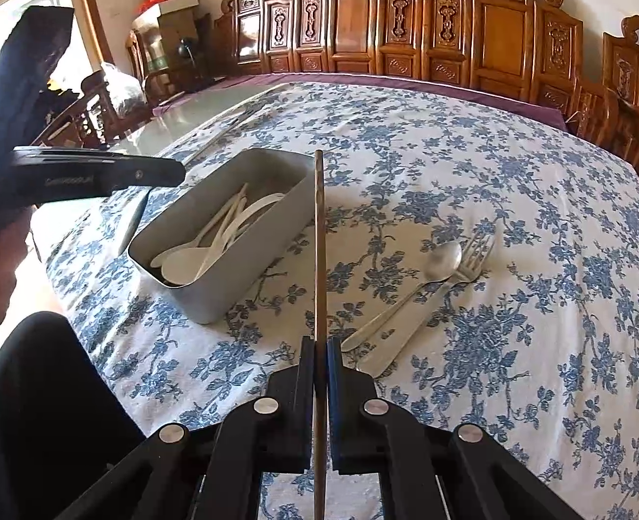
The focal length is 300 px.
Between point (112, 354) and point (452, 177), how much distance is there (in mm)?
450

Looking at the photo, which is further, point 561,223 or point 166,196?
point 166,196

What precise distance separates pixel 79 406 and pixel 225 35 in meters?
2.160

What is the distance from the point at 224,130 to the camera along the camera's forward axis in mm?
578

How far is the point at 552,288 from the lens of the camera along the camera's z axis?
22.7 centimetres

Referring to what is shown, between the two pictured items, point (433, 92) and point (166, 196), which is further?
point (433, 92)

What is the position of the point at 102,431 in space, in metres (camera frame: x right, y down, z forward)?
(-0.197, 0.152, 0.187)

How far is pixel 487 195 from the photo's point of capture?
1.081ft

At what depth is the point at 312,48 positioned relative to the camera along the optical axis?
1.316 metres

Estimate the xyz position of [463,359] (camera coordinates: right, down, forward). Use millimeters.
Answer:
(109, 74, 201)

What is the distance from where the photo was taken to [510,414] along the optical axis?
6.45 inches

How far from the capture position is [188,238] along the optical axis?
0.331 meters

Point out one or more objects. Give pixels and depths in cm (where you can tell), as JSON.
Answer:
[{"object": "metal spoon", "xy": [425, 281], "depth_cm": 25.6}, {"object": "fork", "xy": [459, 276], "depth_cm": 25.0}, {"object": "single wooden chopstick", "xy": [319, 256]}, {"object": "bright window", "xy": [3, 20]}]

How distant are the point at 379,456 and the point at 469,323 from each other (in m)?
0.188

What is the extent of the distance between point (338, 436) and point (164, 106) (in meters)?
1.843

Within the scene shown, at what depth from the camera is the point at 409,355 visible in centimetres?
21.2

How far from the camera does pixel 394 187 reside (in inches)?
14.07

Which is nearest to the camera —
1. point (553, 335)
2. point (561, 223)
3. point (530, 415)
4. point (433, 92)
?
point (530, 415)
